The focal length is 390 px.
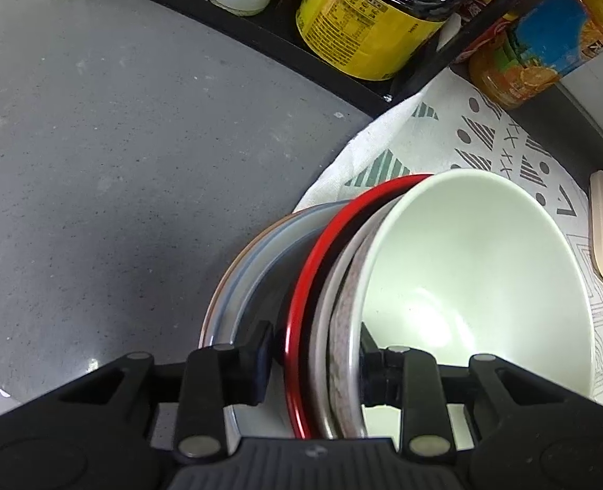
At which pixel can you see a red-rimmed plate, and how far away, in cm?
(306, 287), 13.4 cm

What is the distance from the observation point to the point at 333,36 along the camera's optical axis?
24.5cm

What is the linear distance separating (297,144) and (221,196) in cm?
6.9

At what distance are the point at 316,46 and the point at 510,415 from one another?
0.873 ft

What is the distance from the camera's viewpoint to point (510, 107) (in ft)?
1.219

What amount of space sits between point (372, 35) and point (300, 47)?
0.207ft

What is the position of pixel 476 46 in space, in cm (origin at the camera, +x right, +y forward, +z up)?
(18.0, 33.9, 20.4)

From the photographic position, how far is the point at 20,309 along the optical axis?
180 millimetres

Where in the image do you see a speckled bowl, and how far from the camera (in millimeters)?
[343, 308], 117 millimeters

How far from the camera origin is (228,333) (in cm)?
17.3

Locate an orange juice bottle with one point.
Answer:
(577, 23)

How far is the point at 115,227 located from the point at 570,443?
0.230 metres

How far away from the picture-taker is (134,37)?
24.4 centimetres

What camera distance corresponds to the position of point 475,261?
19.1 cm

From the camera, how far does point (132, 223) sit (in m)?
0.217

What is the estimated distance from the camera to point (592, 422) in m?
0.055

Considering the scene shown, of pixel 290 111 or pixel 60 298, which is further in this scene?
pixel 290 111

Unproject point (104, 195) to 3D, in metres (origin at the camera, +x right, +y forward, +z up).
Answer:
(-0.119, 0.214, 0.029)

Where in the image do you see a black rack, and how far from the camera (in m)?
[266, 23], 0.274 m

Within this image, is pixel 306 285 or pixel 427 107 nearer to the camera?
pixel 306 285

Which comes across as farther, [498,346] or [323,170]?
[323,170]

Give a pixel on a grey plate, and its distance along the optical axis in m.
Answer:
(240, 276), 0.190 m

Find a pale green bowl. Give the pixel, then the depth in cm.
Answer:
(472, 266), 19.3 cm
